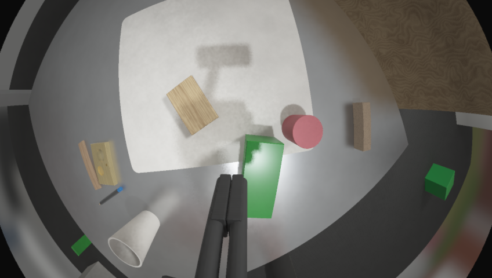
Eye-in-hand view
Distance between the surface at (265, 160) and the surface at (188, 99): 13.4 cm
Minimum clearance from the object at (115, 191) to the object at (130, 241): 5.6 cm
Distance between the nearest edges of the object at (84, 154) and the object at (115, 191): 2.3 cm
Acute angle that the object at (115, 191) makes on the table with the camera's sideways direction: 30°
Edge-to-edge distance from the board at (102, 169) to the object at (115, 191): 0.8 cm
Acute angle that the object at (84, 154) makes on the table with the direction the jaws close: 71°
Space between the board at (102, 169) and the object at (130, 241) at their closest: 7.3 cm
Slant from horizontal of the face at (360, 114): 90°
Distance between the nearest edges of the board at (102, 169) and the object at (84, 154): 1.5 cm
